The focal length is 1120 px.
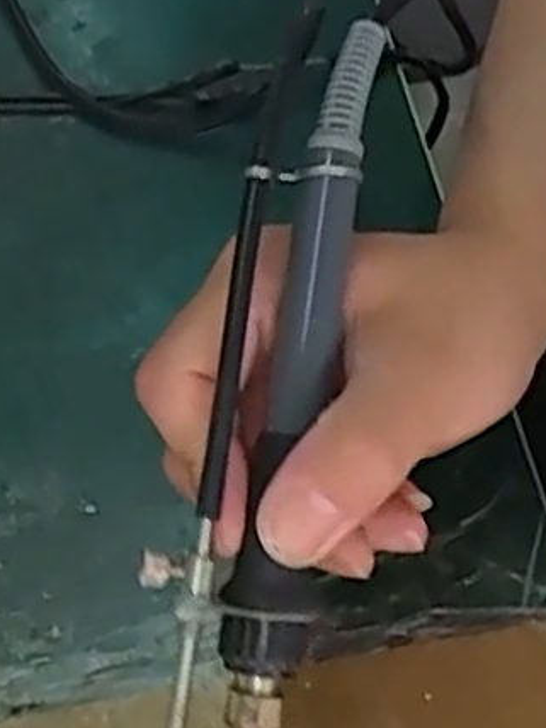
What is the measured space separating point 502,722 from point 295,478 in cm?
11.2

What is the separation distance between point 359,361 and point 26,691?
0.140 meters

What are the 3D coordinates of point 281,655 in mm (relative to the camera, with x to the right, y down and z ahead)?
(2, 62, 237)

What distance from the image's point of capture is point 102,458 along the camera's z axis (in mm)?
344

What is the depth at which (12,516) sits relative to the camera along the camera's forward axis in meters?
0.335

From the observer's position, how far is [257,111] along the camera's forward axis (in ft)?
1.281

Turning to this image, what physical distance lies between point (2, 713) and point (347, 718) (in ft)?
0.312

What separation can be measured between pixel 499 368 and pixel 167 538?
0.391 ft

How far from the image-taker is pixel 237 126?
39.1 centimetres

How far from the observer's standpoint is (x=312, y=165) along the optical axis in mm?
252

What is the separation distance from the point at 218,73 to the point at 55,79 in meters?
0.060

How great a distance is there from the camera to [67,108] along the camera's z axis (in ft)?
1.339

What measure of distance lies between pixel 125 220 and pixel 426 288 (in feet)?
0.520

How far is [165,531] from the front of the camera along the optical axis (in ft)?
1.089

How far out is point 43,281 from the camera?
0.380m

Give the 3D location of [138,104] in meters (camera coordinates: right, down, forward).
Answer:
(-0.049, -0.092, 0.406)

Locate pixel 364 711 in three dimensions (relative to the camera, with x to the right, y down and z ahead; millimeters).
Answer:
(24, 94, 298)

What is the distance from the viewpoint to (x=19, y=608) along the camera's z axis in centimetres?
32.1
